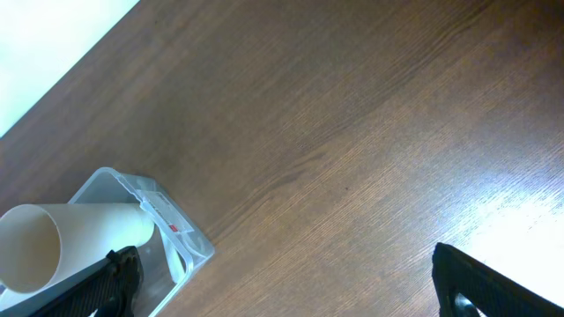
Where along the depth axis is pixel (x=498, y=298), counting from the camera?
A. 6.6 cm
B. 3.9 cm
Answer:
A
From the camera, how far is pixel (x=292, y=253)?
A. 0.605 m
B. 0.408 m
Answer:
B
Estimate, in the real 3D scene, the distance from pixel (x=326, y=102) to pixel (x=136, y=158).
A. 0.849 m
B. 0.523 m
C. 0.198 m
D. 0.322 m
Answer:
D
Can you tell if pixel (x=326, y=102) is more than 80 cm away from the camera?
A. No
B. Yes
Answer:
A
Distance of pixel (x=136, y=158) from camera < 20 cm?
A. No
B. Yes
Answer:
A
